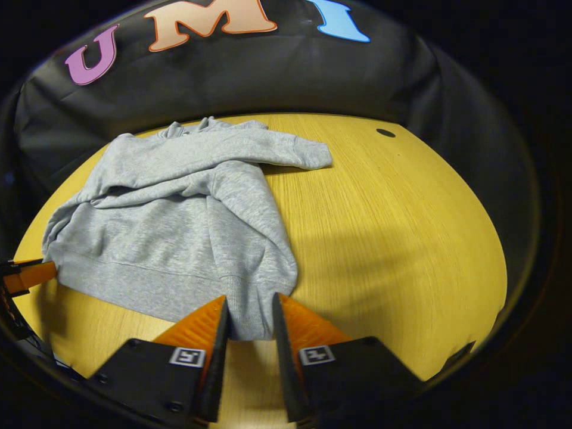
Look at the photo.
Input: From the camera's viewpoint, is the spot at pixel (x=398, y=240) closer in than the spot at pixel (x=403, y=203)?
Output: yep
Input: From the viewpoint of this shot, is the spot at pixel (x=370, y=215) under 130 mm away?
Output: nope
Input: Tell which is farther away: the spot at pixel (x=140, y=325) or the spot at pixel (x=155, y=105).
Output: spot at pixel (x=155, y=105)
Input: camera to the spot at pixel (x=183, y=323) distance pls
(Unit: mm) Just the number.
Output: 85
Input: what's the real distance the spot at pixel (x=398, y=240) to the spot at pixel (x=183, y=323)
(Unit: mm) Just the number.
Output: 224
